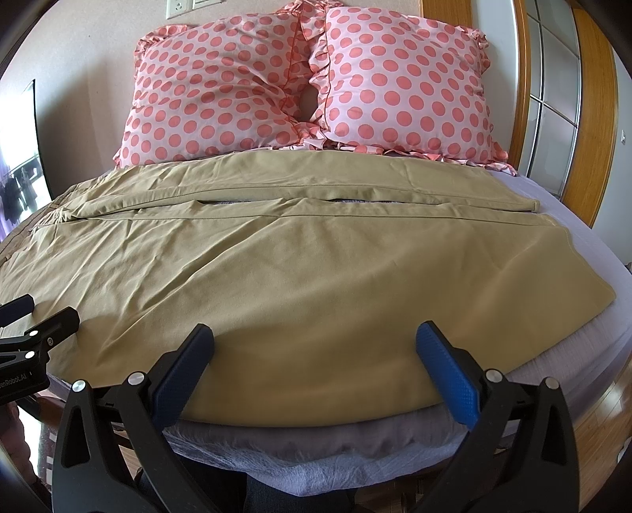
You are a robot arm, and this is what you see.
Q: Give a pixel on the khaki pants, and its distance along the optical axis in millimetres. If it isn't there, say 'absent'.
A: (277,276), 155 mm
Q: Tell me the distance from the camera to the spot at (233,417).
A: About 85 mm from the camera.
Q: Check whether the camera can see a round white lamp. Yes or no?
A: no
